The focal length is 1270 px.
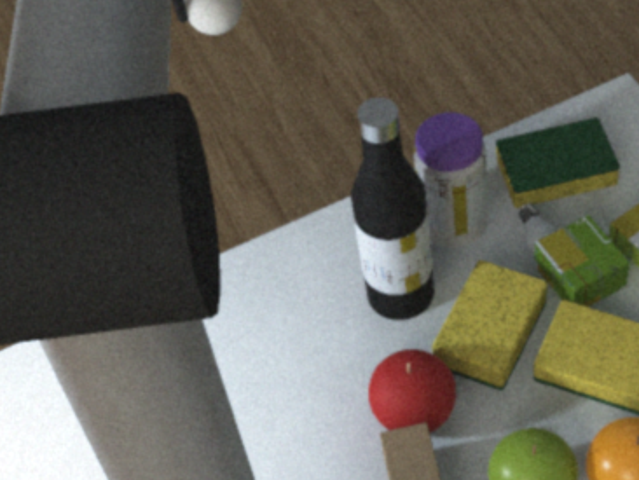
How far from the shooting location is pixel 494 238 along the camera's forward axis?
1.15 m

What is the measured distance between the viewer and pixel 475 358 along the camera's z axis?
1036 millimetres

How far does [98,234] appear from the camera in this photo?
1.382 ft

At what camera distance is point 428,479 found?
95.8 cm

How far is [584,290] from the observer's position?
106.5 cm

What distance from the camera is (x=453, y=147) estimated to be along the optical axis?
106.0 centimetres

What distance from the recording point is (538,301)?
1065 millimetres

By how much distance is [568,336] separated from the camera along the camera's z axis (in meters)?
1.04

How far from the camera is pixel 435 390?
99.2cm
